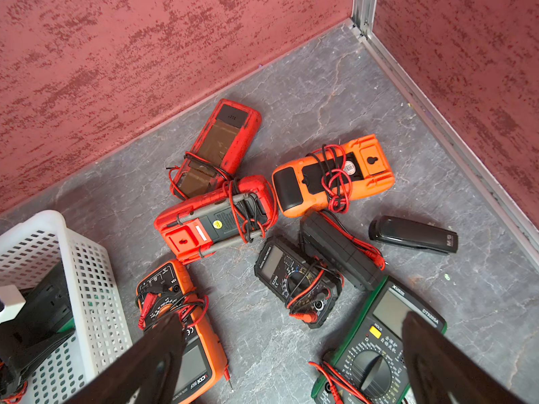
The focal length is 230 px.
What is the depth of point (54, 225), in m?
0.321
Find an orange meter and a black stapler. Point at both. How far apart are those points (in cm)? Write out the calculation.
Orange meter: at (165, 291), depth ≈ 32.9 cm
Black stapler: at (401, 232), depth ≈ 29.0 cm
Offset in the image plane ≈ 33.4 cm
Depth offset = 32.9 − 29.0 = 3.9 cm
Straight-line distance = √(offset in the image plane² + depth offset²) = √(33.4² + 3.9²) = 33.6 cm
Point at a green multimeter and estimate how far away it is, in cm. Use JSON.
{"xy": [367, 359], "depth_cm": 27.1}
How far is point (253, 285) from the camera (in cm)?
35.1
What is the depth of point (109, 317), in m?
0.328
